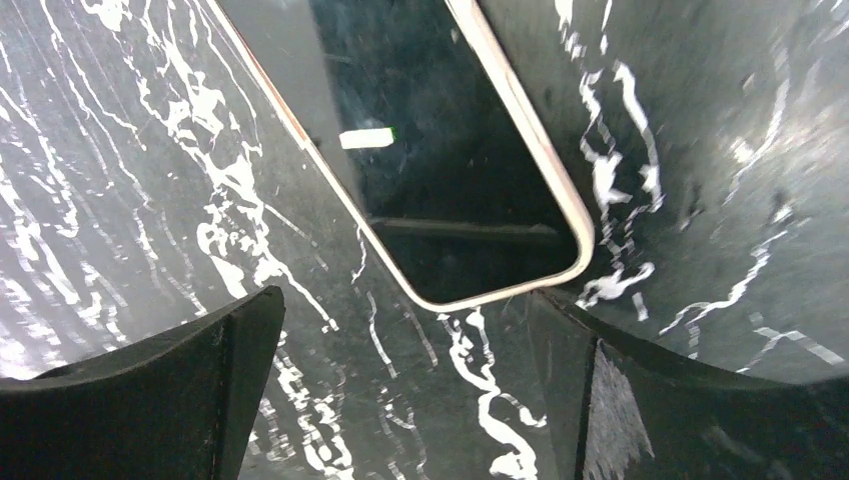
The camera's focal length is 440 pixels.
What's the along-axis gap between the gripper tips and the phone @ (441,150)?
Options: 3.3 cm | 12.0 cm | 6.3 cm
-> 3.3 cm
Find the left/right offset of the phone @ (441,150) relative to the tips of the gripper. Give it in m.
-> Right 0.013 m
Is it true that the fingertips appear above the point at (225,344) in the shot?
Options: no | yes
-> yes
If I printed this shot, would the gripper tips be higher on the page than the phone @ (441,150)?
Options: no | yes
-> no
